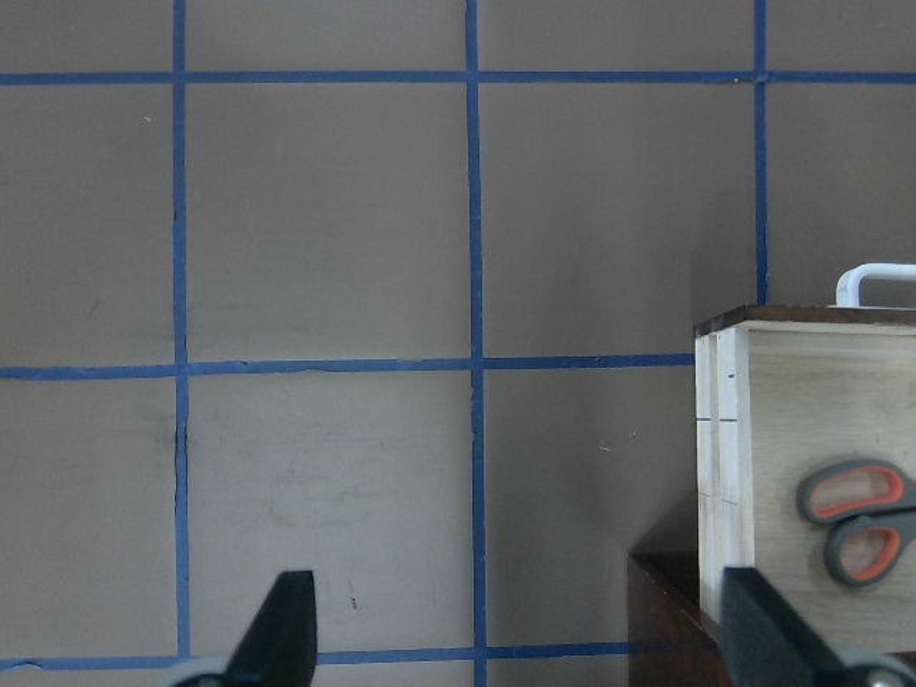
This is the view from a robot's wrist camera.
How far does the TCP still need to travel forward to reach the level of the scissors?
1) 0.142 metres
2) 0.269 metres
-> 2
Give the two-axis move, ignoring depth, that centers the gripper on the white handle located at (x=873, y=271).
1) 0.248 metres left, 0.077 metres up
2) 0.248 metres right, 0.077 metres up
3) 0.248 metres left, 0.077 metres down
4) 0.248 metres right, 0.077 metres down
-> 2
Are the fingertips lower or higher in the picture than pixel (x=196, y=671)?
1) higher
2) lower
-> 1
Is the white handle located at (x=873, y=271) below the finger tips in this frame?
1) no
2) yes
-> 1
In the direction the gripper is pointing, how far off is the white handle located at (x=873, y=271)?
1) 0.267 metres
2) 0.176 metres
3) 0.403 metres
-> 1
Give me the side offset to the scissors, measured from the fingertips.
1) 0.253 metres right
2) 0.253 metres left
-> 1
